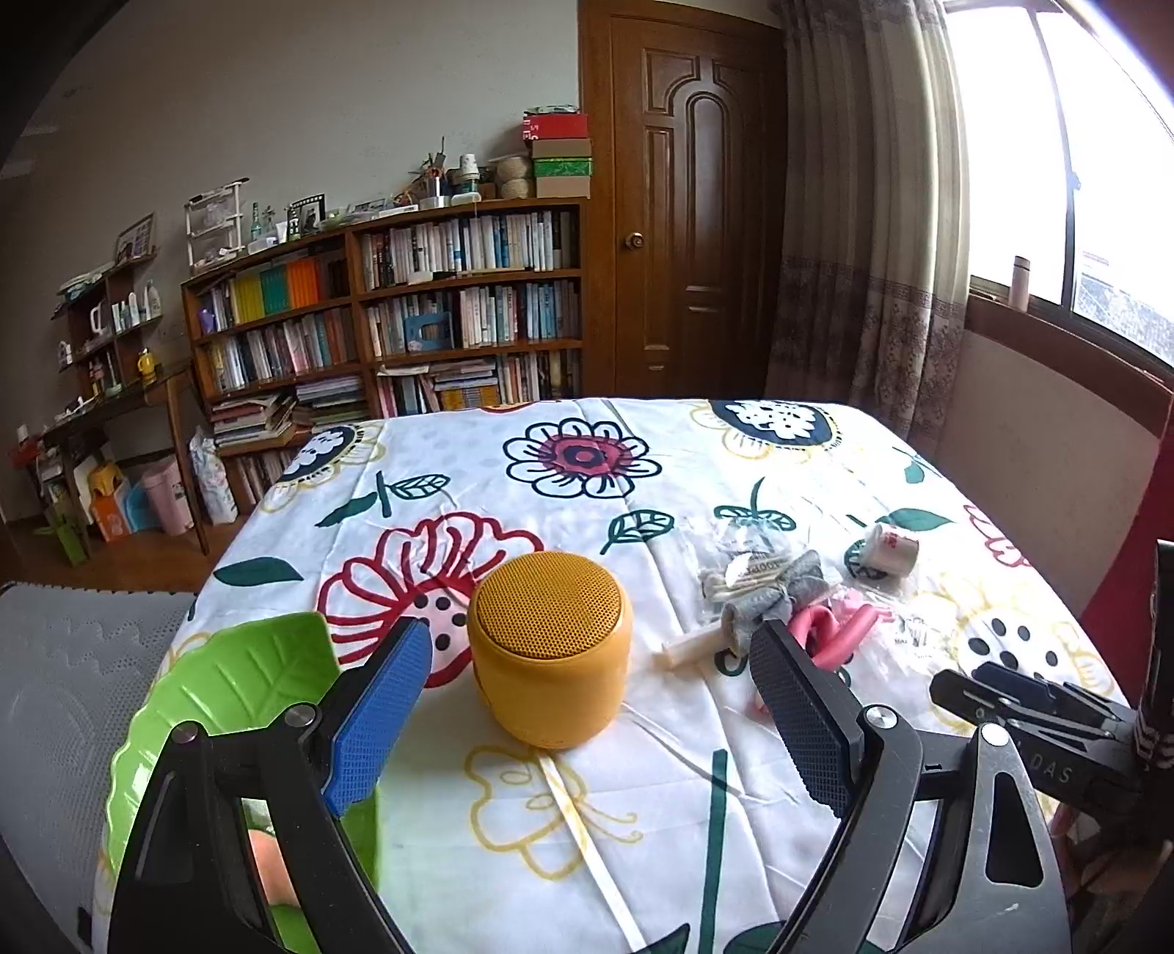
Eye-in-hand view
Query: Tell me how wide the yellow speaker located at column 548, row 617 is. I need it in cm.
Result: About 6.3 cm, judging by the image.
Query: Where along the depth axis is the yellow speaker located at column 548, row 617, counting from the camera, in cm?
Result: Looks like 17.4 cm.
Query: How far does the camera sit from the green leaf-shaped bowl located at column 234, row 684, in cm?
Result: I'd say 19.2 cm.
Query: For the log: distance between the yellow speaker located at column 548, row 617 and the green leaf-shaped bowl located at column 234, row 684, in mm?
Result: I'd say 209 mm.
